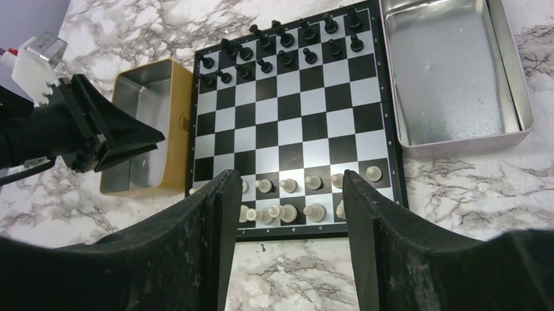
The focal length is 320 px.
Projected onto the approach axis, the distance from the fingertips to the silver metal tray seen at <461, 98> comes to 6.6 in.
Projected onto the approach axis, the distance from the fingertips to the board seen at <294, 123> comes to 7.1 in.
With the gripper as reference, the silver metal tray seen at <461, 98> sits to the right.
